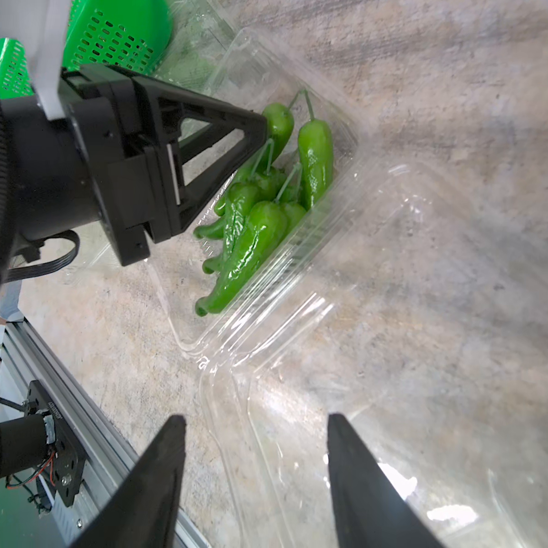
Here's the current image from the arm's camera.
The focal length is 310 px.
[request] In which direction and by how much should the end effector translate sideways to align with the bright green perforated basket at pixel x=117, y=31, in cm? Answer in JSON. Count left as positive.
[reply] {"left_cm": 13.7}
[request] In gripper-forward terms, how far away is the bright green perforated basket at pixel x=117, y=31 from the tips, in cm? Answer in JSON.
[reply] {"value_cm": 29.7}
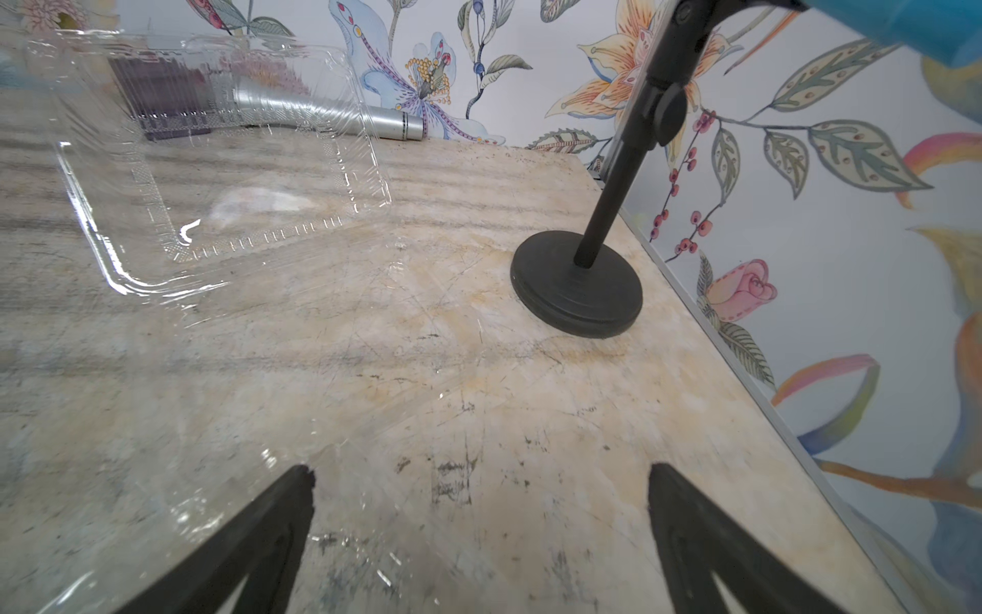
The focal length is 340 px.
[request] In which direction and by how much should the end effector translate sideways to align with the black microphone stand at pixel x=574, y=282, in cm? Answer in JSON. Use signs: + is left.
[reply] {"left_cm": -7.6}
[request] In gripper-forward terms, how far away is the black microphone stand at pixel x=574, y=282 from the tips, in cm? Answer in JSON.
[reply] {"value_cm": 19.6}
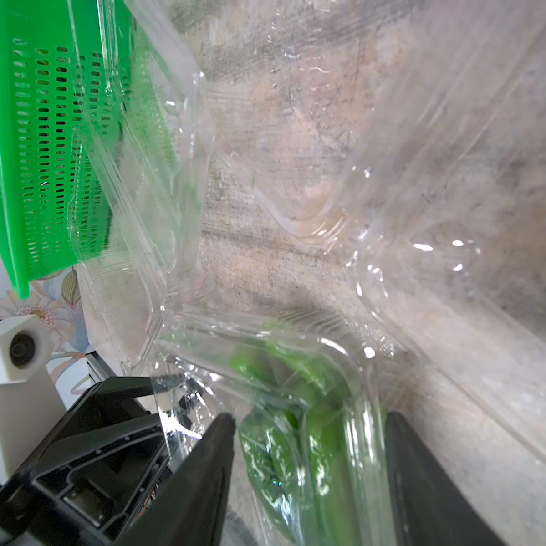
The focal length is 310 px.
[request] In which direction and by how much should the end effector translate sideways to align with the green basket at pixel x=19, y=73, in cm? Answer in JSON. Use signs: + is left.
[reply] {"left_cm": 21.1}
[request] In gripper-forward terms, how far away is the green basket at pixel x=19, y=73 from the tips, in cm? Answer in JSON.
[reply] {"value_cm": 19.0}
